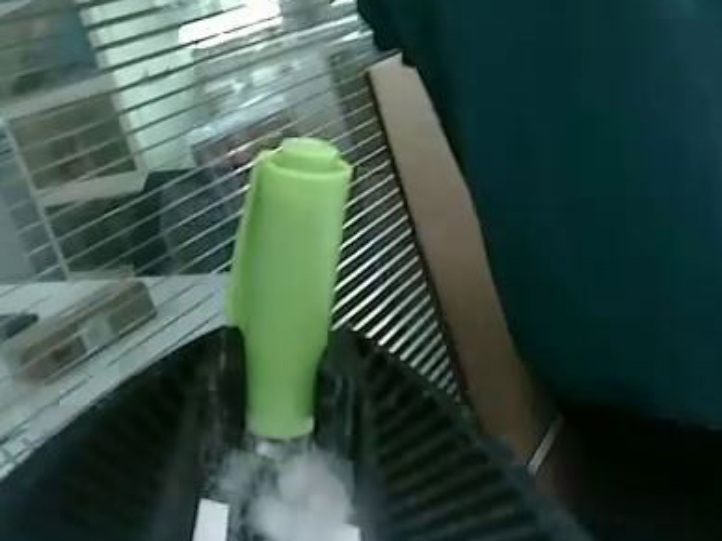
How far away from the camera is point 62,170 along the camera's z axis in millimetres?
839

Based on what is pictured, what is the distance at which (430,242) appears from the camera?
133.1cm

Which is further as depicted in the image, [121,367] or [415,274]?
[415,274]

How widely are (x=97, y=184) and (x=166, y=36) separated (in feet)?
0.691

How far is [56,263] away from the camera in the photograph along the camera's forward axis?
824 millimetres

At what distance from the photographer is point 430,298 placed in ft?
4.412

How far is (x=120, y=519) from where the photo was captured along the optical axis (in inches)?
3.61

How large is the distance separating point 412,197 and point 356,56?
23.3 cm

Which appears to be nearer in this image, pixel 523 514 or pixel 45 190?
pixel 523 514

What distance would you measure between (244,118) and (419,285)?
42.3 cm

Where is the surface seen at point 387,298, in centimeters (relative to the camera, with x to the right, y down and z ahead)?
(4.0, 4.1, 125.8)

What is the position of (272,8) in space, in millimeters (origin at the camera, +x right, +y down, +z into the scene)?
(-118, -352, 1104)

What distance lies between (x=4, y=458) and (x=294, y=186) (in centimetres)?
73.5

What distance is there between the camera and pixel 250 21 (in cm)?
107.1

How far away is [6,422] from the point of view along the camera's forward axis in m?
0.764

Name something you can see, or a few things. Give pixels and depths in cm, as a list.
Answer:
- green-and-black pen [289, 263]: 12.7 cm

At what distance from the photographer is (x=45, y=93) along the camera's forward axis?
32.55 inches

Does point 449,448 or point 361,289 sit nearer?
point 449,448
